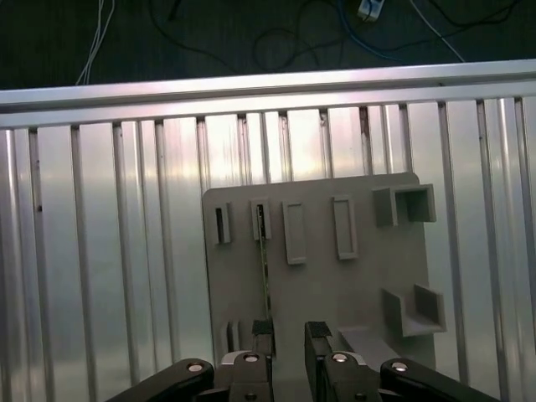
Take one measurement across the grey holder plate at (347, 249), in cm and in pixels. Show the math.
Real size ≈ 20.6 cm
Edge pixels: (210, 295), (427, 276)
Size in the image = √((427 − 210)² + (295 − 276)²) = 218 px
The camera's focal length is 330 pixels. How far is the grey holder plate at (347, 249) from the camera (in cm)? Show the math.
Distance from the camera = focal length × real size ÷ size in the image = 330 × 20.6 ÷ 218 = 31.2 cm
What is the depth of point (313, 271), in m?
0.311
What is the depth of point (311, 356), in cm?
12.8
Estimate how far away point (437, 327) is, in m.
0.277
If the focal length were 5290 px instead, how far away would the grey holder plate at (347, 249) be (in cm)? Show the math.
Distance from the camera = focal length × real size ÷ size in the image = 5290 × 20.6 ÷ 218 = 499.9 cm
